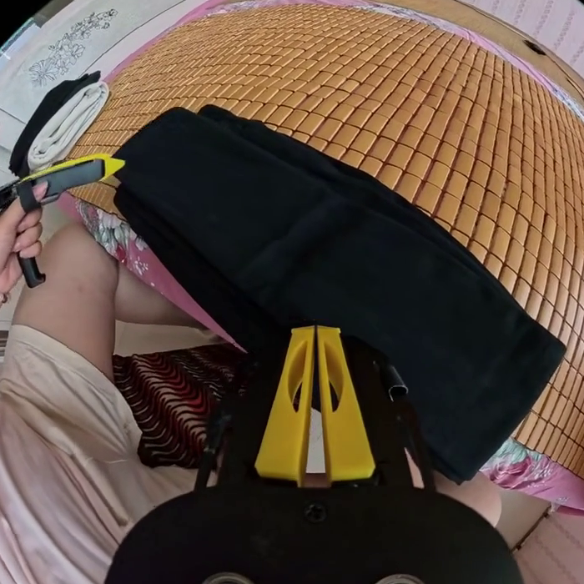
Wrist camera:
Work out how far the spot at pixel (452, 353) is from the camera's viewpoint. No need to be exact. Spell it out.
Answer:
Nineteen centimetres
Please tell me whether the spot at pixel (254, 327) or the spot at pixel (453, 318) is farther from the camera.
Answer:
The spot at pixel (254, 327)
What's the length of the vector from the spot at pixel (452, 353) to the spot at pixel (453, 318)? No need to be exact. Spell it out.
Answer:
Four centimetres
